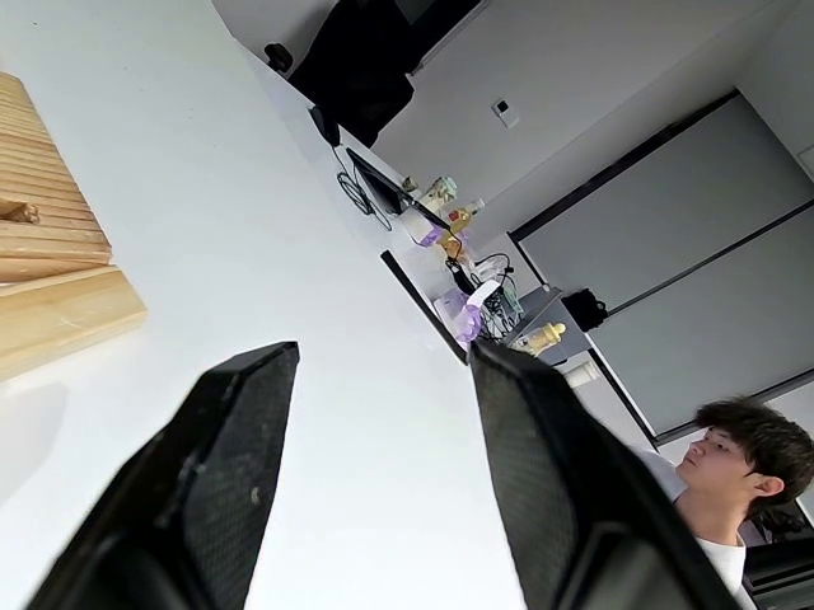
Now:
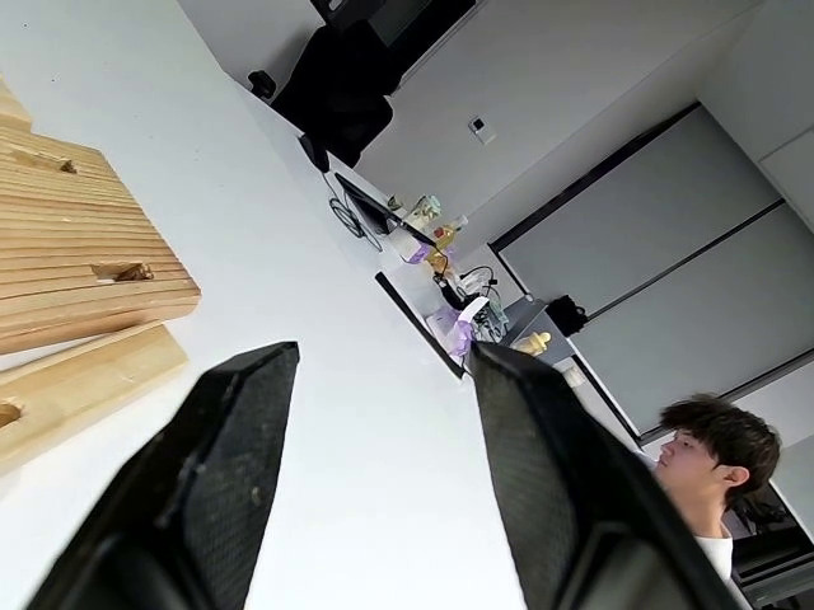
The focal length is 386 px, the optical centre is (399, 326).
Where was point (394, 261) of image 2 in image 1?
[405, 242]
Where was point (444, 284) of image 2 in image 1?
[457, 269]
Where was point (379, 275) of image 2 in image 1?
[386, 253]
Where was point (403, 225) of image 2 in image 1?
[415, 205]
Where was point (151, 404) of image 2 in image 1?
[103, 355]
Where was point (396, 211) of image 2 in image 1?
[410, 192]
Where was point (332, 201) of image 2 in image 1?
[340, 175]
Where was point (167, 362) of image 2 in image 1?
[120, 310]
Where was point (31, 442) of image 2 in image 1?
out of view
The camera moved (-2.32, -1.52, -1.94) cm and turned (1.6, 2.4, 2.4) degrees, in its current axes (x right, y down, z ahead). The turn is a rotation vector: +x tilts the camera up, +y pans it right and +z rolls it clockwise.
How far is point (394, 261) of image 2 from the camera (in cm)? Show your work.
Match in image 1: (405, 242)
Lens distortion: small
Without the rotation = (405, 242) rotated by (-1.6, -2.4, -2.4) degrees = (386, 253)
Shift in x = 386 − 394 = -8 px, too small to triangulate
Depth by eye ≈ 74.2 cm
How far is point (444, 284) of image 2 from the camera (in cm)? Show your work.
Match in image 1: (457, 269)
Lens distortion: small
Without the rotation = (457, 269) rotated by (-1.6, -2.4, -2.4) degrees = (438, 278)
Shift in x = 438 − 444 = -6 px, too small to triangulate
Depth by eye ≈ 92.3 cm
